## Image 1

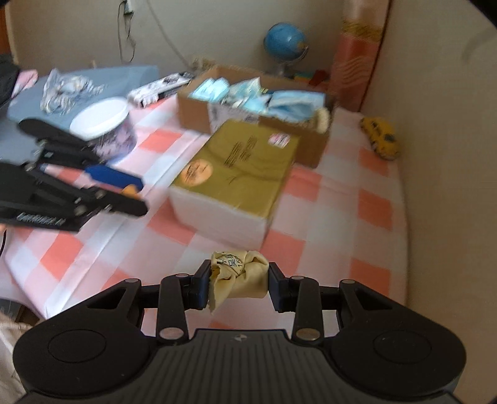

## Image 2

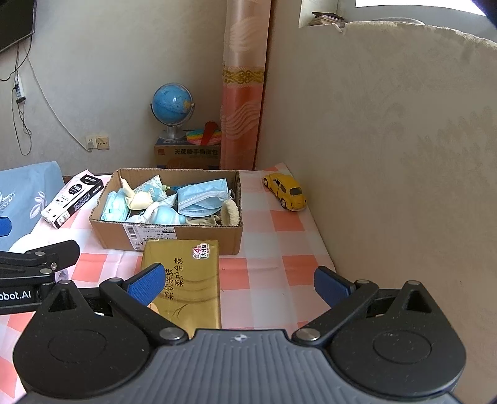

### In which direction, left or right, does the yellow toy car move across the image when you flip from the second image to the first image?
Right.

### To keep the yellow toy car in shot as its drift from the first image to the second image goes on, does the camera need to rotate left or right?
Left.

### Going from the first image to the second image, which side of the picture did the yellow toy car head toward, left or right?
Left.

